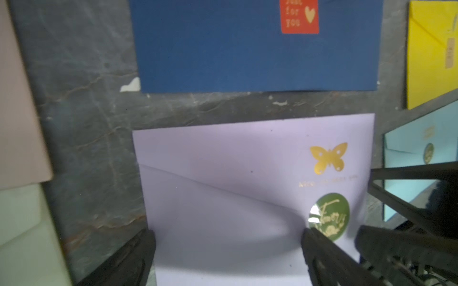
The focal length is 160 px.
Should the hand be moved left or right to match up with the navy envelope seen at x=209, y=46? Left.
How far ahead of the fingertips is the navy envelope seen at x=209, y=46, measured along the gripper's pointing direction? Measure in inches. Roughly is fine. Approx. 2in.
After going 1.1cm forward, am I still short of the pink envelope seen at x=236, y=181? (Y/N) Y.
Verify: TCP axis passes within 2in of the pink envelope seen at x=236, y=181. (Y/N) Y.
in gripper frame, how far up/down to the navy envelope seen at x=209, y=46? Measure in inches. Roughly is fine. Up by 4in.
